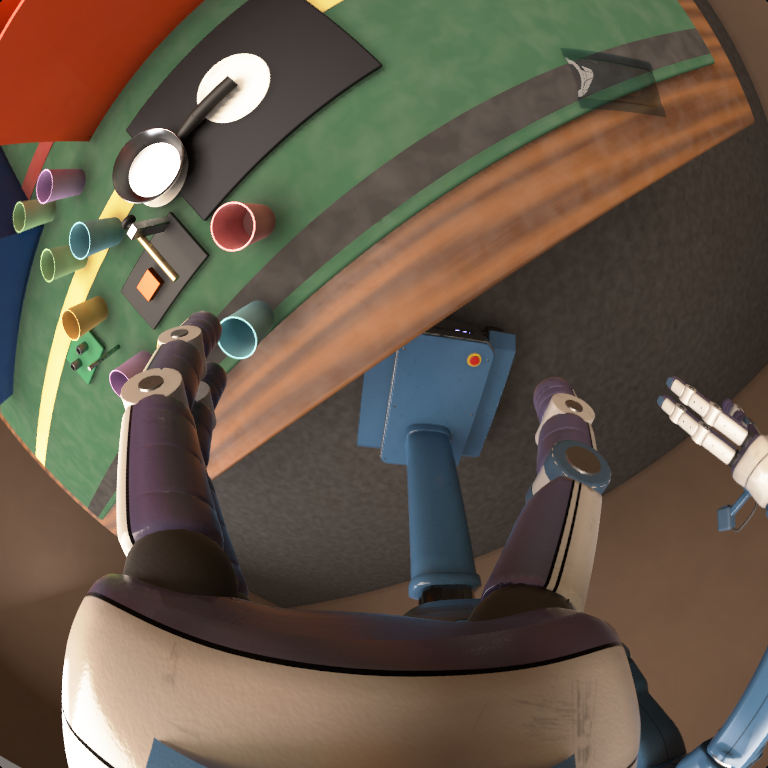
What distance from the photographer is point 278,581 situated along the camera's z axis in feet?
8.238

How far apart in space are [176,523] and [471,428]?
1.286 m

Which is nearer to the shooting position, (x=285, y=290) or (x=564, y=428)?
(x=564, y=428)

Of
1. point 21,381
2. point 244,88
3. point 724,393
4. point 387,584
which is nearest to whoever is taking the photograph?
point 244,88

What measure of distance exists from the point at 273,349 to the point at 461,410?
794 millimetres

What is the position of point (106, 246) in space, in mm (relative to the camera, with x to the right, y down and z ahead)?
(-435, -216, 348)

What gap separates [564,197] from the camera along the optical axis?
1.186 feet

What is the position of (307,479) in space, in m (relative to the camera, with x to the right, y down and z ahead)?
(-0.426, 0.531, 1.730)

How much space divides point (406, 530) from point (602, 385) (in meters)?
1.453

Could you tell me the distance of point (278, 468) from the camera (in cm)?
169.6

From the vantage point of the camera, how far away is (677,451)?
61.86 inches

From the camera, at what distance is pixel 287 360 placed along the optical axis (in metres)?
0.509

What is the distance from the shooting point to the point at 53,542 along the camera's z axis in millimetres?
1382

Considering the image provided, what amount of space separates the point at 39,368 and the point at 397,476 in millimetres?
1623

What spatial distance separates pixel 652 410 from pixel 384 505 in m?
1.700

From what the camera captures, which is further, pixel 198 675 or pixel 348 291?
pixel 348 291

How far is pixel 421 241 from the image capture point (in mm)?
411

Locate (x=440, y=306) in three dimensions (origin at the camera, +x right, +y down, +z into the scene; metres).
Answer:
(0.082, -0.112, 0.458)

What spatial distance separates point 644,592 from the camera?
3.804 feet

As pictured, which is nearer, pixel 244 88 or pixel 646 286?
pixel 244 88

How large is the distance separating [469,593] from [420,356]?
70.5cm

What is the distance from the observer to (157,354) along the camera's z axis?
8.2 centimetres

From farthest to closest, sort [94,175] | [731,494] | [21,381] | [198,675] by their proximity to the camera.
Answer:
[731,494] > [21,381] > [94,175] > [198,675]
